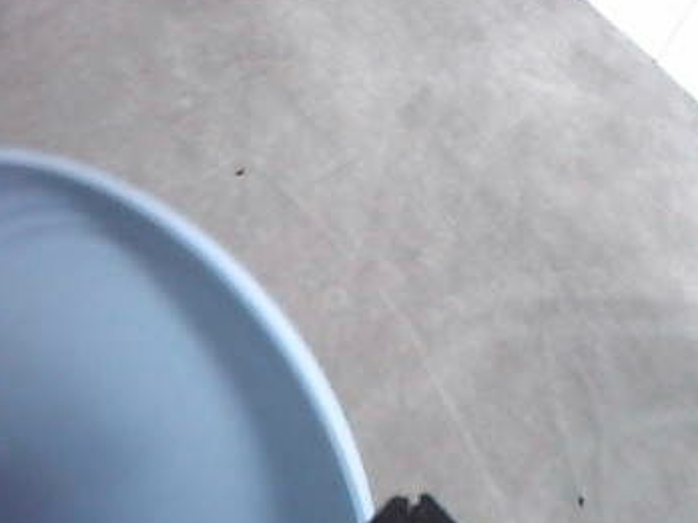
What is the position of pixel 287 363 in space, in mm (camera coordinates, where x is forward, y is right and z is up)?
(240, -16, -27)

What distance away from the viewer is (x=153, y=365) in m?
0.258

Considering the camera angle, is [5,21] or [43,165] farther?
[5,21]

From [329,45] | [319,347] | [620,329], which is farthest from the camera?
[329,45]

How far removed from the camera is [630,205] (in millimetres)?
606

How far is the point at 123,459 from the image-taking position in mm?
264

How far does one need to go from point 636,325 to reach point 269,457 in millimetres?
353

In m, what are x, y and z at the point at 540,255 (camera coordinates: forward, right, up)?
(0.545, 0.115, 0.004)

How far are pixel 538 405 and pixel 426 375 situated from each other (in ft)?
0.219

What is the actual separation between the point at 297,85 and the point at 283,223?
10.7cm

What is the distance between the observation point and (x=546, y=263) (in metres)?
0.542

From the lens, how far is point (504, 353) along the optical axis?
0.489 meters

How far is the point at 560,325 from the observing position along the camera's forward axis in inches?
20.32

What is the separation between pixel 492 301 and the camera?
1.668 feet

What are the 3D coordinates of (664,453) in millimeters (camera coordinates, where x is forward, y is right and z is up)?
(488, 175, -106)

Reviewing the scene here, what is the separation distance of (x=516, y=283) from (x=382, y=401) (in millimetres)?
128

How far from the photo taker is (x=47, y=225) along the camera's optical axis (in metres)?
0.268

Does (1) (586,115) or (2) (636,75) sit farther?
(2) (636,75)

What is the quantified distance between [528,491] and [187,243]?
26.2cm

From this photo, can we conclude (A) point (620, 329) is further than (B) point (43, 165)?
Yes

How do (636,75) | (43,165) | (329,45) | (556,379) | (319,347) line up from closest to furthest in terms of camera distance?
1. (43,165)
2. (319,347)
3. (556,379)
4. (329,45)
5. (636,75)

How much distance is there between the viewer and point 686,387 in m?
0.525

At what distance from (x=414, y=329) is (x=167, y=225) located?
0.243 m
